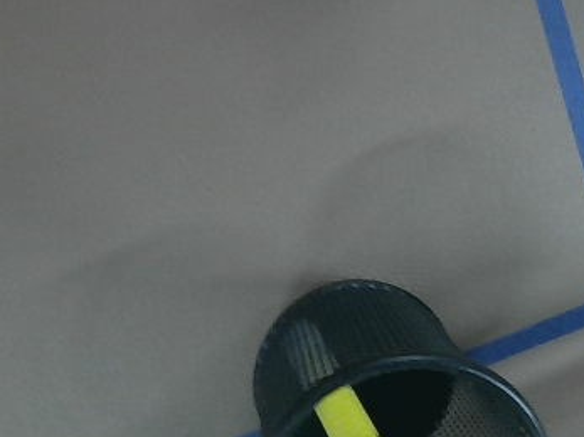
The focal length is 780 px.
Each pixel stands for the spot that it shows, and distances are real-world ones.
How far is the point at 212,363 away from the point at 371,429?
0.08 metres

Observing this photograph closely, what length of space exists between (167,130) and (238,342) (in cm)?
8.7

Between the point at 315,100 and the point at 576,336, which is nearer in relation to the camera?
the point at 315,100

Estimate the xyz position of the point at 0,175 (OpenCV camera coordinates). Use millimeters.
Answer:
(-106, -16, 295)

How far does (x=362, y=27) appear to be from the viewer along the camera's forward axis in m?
0.29

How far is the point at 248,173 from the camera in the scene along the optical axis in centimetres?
30.1

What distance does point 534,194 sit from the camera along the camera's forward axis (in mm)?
310

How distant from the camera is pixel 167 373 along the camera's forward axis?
1.026ft

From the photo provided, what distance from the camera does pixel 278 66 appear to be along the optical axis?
0.29 meters

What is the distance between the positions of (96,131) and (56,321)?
0.07 meters

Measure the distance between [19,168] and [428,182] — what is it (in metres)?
0.15

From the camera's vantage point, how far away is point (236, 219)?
0.30 meters

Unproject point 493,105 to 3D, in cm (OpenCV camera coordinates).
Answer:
(8.0, -4.5, 30.3)

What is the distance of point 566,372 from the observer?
0.33 meters

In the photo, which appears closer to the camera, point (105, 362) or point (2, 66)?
point (2, 66)

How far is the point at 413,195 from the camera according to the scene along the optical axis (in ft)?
1.01

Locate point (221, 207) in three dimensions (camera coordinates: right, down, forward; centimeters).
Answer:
(-2.7, -0.4, 30.3)

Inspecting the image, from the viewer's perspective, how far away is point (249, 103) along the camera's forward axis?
0.30 m

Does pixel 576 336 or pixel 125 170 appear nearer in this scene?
pixel 125 170

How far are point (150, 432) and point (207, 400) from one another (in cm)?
2.6

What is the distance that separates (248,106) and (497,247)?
11.5 cm
